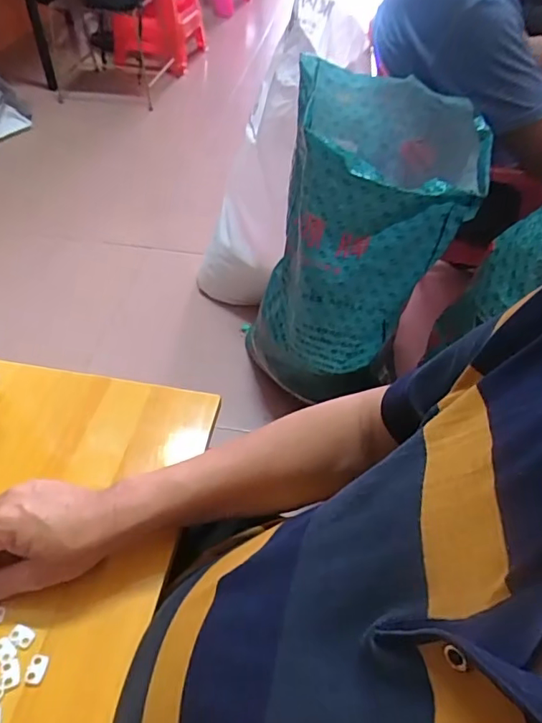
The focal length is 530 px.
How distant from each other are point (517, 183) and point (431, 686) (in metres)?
0.96

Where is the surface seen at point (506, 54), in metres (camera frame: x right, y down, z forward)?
(0.355, -0.463, 0.797)

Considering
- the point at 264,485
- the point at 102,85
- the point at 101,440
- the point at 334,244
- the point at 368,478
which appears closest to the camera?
the point at 368,478

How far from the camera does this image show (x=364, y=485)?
1.036 ft

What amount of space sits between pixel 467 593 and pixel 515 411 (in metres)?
0.09

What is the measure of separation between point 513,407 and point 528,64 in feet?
2.55

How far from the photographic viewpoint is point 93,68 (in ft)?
7.67

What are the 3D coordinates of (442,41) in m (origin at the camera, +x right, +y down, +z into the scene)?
(0.252, -0.469, 0.776)

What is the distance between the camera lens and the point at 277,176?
111.3 centimetres

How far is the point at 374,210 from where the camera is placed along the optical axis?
693mm

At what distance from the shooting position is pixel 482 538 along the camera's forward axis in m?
0.23

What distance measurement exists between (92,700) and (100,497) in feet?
0.46

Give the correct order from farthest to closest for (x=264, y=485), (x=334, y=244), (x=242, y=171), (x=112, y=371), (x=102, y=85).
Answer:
(x=102, y=85)
(x=112, y=371)
(x=242, y=171)
(x=334, y=244)
(x=264, y=485)

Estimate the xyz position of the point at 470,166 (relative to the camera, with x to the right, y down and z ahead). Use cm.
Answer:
(31.2, -30.4, 82.5)

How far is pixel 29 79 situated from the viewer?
7.471 feet

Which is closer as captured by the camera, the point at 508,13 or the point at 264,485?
the point at 264,485

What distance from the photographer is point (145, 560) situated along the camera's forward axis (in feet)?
1.40

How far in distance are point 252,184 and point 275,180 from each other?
0.201 ft

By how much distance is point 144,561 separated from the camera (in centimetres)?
42.7

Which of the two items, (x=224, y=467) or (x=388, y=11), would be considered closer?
(x=224, y=467)

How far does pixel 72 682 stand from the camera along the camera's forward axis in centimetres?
38.4

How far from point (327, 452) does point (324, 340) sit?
0.49 metres

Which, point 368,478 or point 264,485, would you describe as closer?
point 368,478
